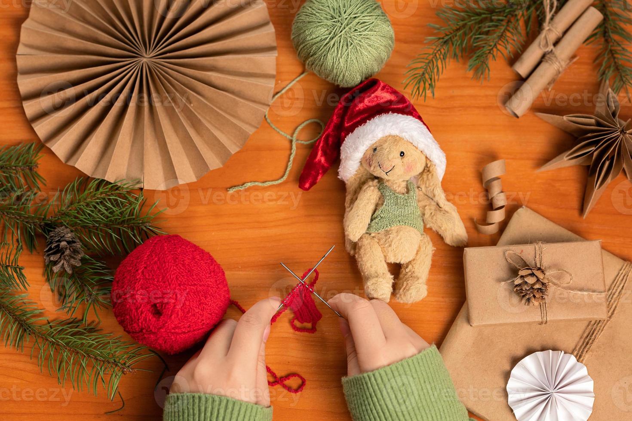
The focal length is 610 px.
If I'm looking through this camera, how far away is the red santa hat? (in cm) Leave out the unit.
53.5

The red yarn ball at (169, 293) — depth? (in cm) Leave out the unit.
47.9

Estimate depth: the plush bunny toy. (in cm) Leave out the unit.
54.6

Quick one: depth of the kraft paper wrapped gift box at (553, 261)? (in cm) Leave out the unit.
55.1

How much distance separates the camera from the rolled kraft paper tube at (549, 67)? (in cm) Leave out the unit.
58.7

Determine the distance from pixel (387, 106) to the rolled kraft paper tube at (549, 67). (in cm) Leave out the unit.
17.1

